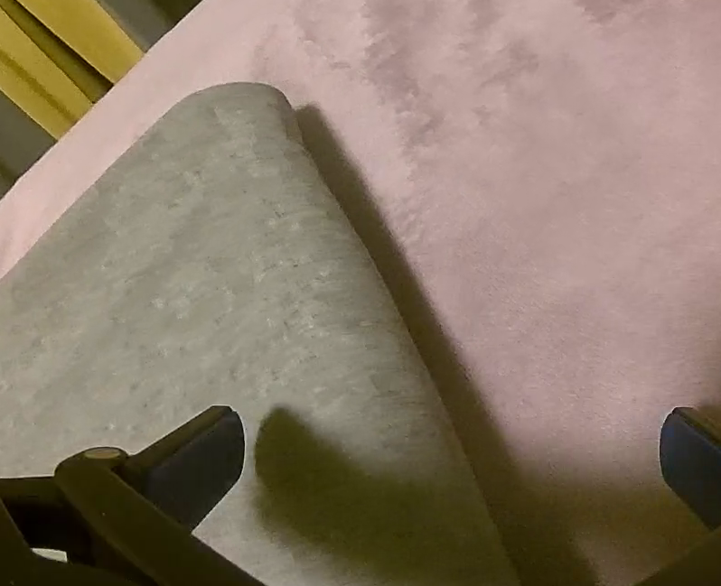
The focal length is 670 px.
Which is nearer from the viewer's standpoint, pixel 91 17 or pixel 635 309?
pixel 635 309

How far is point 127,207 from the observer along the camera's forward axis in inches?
9.58

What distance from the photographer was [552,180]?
20.5 centimetres

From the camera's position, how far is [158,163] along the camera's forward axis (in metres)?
0.25

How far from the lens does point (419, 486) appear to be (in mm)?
142

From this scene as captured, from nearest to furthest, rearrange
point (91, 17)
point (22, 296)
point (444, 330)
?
point (444, 330), point (22, 296), point (91, 17)

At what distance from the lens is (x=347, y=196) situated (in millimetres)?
254

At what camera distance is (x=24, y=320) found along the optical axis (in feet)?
0.81

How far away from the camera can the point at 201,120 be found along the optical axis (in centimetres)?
24.8

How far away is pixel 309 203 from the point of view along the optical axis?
205mm

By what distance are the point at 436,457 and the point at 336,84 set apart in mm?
194

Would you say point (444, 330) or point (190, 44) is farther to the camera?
point (190, 44)

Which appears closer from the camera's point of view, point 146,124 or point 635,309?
point 635,309

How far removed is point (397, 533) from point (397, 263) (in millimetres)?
107

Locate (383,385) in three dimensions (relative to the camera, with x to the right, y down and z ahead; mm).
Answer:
(5, 22, 159)

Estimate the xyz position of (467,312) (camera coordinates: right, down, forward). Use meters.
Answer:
(0.032, 0.006, 0.202)

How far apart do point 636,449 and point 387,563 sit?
0.07m

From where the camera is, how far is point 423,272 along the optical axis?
0.715 ft

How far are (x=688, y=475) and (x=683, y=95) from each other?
133 mm

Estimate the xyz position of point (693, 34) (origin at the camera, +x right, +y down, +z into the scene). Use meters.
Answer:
(0.111, -0.088, 0.197)

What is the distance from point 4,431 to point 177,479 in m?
0.15

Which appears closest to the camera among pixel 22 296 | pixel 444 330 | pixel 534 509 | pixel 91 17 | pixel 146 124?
pixel 534 509
